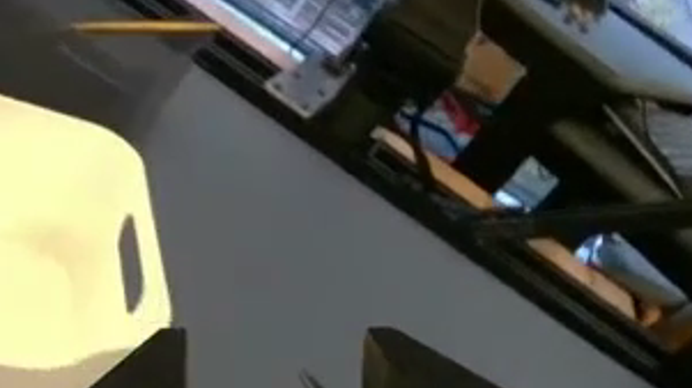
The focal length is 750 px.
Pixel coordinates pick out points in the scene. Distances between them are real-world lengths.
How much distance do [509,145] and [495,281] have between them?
430 mm

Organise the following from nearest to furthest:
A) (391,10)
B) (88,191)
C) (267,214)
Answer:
(88,191)
(267,214)
(391,10)

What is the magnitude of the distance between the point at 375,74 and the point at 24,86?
0.316 m

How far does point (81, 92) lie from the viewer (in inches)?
17.37

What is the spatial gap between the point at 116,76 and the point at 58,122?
0.098m

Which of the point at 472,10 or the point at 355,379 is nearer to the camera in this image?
the point at 355,379

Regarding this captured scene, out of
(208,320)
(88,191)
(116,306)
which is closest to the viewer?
(116,306)

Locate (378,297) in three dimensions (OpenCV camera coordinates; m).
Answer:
(0.021, 0.076, 0.553)

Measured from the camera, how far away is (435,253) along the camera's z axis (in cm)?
65.9

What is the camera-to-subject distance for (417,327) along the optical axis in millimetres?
554

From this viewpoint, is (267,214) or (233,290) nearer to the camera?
(233,290)

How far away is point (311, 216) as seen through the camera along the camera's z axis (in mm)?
587

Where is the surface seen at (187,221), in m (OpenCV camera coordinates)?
(-0.106, 0.018, 0.487)

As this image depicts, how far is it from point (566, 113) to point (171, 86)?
0.643 meters

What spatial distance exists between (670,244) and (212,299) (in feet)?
2.276

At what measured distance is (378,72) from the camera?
26.23 inches

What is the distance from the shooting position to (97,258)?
355mm

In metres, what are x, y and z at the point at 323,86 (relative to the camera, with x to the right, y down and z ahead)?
(-0.026, -0.107, 0.756)

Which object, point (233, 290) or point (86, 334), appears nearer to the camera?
point (86, 334)

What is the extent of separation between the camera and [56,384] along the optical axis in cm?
26.7

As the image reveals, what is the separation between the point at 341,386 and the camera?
17.79 inches

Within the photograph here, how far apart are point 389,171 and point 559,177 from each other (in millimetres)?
432

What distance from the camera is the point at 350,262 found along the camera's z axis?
0.569m
